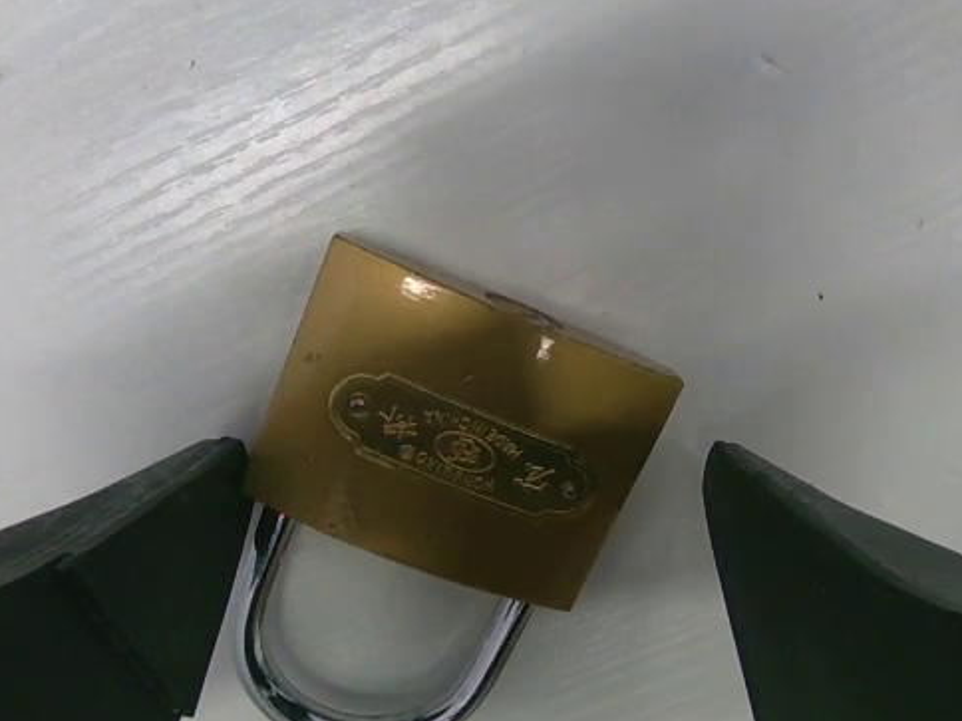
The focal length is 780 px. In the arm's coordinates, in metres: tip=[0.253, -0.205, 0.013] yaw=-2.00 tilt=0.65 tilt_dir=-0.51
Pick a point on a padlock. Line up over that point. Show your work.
Padlock: pixel (454, 433)
Going straight down, the gripper lands at: (475, 451)
Gap right in the picture ≈ -0.004 m
Gap up in the picture ≈ 0.008 m
Picture right, in the arm's axes = (cos(yaw), sin(yaw)) = (cos(-2.00), sin(-2.00)) = (-0.416, -0.909)
Picture up, in the arm's axes = (-sin(yaw), cos(yaw)) = (0.909, -0.416)
Move = gap right × picture right + gap up × picture up = -0.004 × (-0.416, -0.909) + 0.008 × (0.909, -0.416) = (0.009, 0.000) m
New position = tip + move = (0.253, -0.205) + (0.009, 0.000) = (0.262, -0.205) m
Distance to move = √(0.009² + 0.000²) = 0.009 m
Lined up before moving (within 0.02 m)? 0.009 < 0.02, so yes
